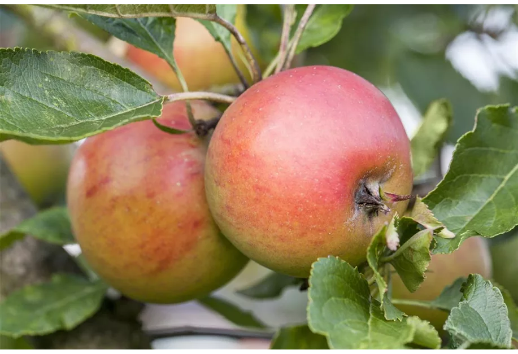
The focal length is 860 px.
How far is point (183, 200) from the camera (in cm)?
30.3
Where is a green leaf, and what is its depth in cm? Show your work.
Position in the image: (136, 10)
Opposite edges: (39, 5), (214, 10)
Size in the image = √((214 - 39)² + (10 - 5)²) = 175 px
Real size ≈ 5.8 cm
Distance = focal length · real size / size in the image = 860 · 5.8 / 175 = 28.5 cm
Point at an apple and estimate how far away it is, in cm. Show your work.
Position in the image: (307, 169)
Opposite edges: (230, 240), (384, 96)
Size in the image = √((384 - 230)² + (240 - 96)²) = 211 px
Real size ≈ 6.6 cm
Distance = focal length · real size / size in the image = 860 · 6.6 / 211 = 26.9 cm
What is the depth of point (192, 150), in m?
0.310
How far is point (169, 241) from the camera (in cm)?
30.6
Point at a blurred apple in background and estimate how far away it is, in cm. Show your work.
Position in the image: (197, 56)
Opposite edges: (129, 60), (255, 49)
Size in the image = √((255 - 129)² + (60 - 49)²) = 126 px
Real size ≈ 6.6 cm
Distance = focal length · real size / size in the image = 860 · 6.6 / 126 = 45.0 cm
